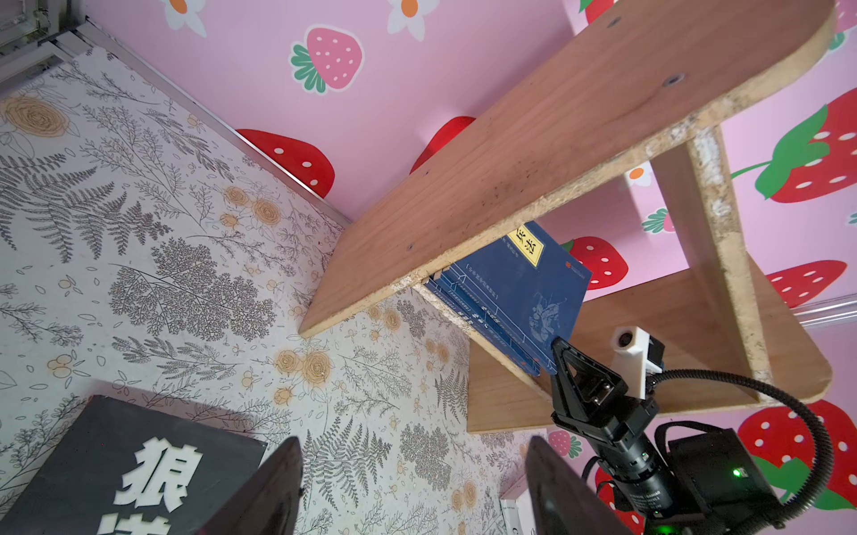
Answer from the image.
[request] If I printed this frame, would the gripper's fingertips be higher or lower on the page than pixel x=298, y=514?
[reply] In the frame, the gripper's fingertips appear higher than pixel x=298, y=514.
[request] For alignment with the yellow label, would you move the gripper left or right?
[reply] For the yellow label, it's right.
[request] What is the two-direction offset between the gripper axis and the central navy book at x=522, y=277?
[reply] The gripper should go 4.8 in to the right and 2.3 in down.
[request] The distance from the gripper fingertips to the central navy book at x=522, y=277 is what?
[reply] Roughly 10.7 in.
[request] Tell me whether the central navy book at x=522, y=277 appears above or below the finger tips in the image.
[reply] The central navy book at x=522, y=277 appears above the finger tips in the image.
